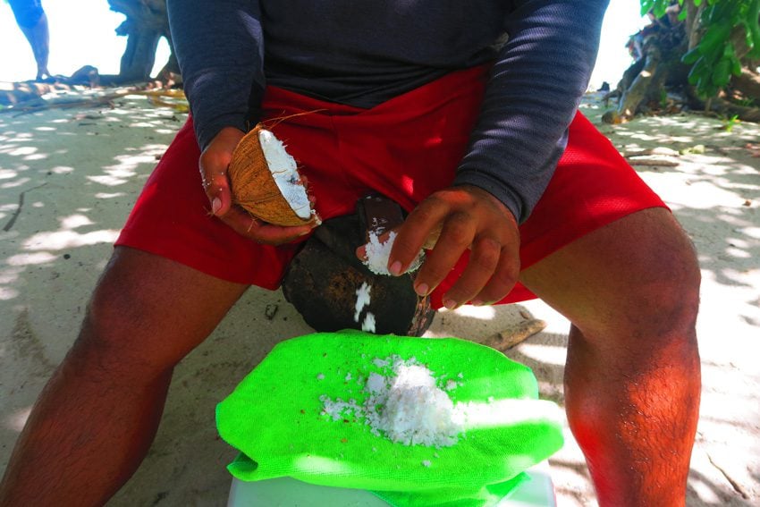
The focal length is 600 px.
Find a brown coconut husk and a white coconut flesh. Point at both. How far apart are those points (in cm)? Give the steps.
Brown coconut husk: at (259, 184), depth ≈ 59.0 cm
White coconut flesh: at (285, 173), depth ≈ 60.7 cm
Offset in the image plane ≈ 2.6 cm
Depth offset = 60.7 - 59.0 = 1.7 cm
Distance = √(offset in the image plane² + depth offset²) = √(2.6² + 1.7²) = 3.1 cm
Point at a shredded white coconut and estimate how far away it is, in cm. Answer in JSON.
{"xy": [404, 406], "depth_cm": 62.4}
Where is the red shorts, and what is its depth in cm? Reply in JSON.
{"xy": [384, 165], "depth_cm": 66.9}
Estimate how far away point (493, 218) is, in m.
0.517
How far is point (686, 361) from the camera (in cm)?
53.9
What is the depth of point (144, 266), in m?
0.590
